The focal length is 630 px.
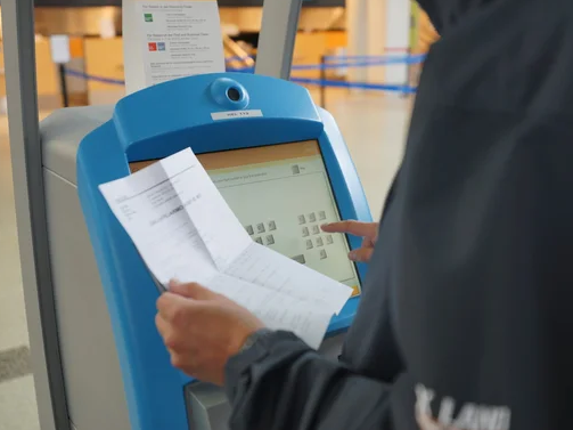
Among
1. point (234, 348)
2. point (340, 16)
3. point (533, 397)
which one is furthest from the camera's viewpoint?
point (340, 16)

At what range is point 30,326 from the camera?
1.25 m

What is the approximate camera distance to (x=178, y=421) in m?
0.86

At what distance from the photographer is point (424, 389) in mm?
417

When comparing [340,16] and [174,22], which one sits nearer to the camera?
[174,22]

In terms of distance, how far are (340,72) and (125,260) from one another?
10.9 metres

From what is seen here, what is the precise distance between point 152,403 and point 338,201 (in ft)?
1.62

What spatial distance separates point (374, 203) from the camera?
12.4 feet

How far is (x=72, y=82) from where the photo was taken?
8858mm

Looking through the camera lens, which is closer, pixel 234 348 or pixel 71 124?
pixel 234 348

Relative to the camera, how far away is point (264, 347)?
0.59 meters

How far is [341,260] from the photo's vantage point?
3.62 ft

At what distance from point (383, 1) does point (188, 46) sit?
10341 mm

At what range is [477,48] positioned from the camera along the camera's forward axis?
0.41 meters

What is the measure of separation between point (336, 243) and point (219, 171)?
0.25 m

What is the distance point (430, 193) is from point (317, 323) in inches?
15.3

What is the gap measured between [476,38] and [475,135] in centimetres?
7

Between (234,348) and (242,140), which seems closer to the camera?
(234,348)

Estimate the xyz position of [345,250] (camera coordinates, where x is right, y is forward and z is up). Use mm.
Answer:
(105, 1118, -63)

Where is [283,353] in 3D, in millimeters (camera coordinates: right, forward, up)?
(-3, 572, -125)

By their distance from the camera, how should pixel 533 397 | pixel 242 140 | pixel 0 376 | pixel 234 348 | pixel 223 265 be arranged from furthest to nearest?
pixel 0 376
pixel 242 140
pixel 223 265
pixel 234 348
pixel 533 397

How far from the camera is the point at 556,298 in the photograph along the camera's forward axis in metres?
0.38

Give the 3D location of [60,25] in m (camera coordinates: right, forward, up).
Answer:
(-3.52, 9.90, 2.95)
